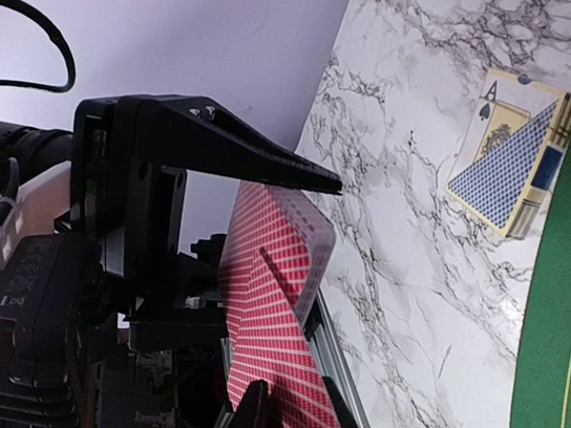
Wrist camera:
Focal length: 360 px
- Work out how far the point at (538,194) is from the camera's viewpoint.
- Estimated at 0.171 m.
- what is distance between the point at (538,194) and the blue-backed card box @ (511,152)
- Close to 0.029 m.
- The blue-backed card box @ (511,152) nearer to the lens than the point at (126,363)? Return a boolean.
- True
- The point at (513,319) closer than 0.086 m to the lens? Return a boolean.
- False
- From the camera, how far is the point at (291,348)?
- Its depth is about 0.090 m.
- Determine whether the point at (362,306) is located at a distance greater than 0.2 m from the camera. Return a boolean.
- True
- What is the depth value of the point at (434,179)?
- Its depth is about 0.271 m.
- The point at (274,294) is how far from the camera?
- Close to 0.108 m.
